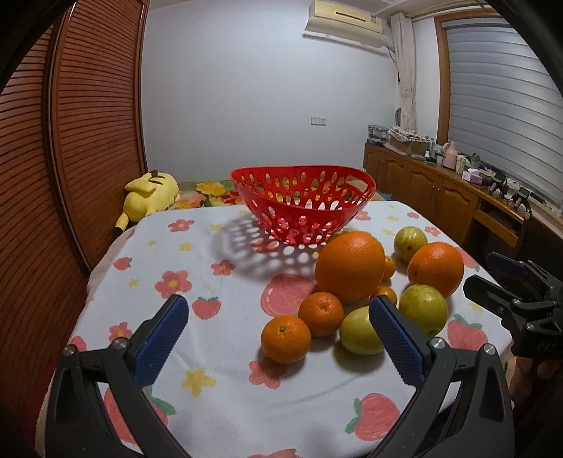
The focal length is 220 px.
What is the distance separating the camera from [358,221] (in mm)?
432

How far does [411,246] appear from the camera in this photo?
0.281 m

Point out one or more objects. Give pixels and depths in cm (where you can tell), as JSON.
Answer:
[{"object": "small tangerine", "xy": [286, 338], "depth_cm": 16.4}, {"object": "counter", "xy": [218, 352], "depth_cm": 18.4}, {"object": "red perforated basket", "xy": [302, 203]}]

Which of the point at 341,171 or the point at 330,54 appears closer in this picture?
the point at 341,171

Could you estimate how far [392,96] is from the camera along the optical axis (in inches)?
75.02

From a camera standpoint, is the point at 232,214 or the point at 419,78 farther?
the point at 419,78

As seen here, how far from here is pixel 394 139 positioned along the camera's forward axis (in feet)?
5.439

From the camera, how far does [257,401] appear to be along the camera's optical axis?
0.471 feet

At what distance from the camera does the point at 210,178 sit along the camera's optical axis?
213.1 cm

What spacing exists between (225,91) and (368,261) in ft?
6.937

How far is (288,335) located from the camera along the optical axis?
0.545ft

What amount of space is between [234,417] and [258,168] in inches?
16.02

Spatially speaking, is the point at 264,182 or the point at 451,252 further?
the point at 264,182

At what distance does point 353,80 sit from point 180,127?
1.860 metres

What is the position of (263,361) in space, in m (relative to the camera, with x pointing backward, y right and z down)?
(-0.179, -0.015, 0.120)

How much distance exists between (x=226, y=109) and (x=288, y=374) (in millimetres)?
2156

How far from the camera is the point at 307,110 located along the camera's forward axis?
76.06 inches

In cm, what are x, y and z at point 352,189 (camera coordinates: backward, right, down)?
(-40.1, 14.1, -8.8)
